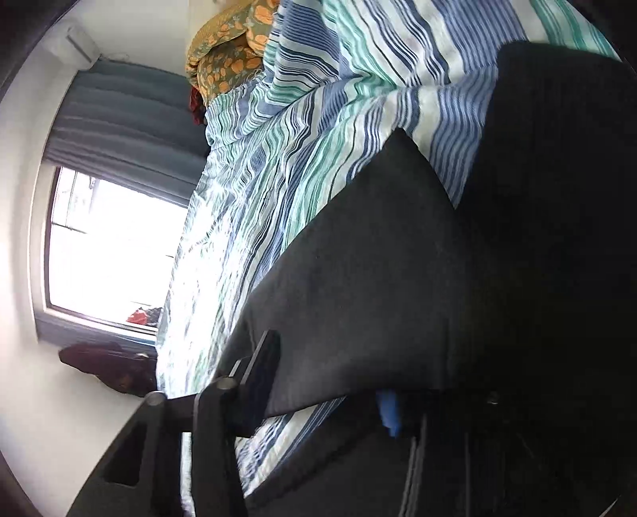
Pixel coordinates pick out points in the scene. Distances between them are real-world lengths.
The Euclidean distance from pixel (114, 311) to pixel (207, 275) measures 3.35 metres.
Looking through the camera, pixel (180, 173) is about 1.84 metres away.
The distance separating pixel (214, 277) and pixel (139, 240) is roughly 2.58 metres.
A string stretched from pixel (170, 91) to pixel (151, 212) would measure 1.29 metres.
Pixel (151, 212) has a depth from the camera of 2.07 metres.
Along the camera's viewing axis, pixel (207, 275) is 0.52 metres out.
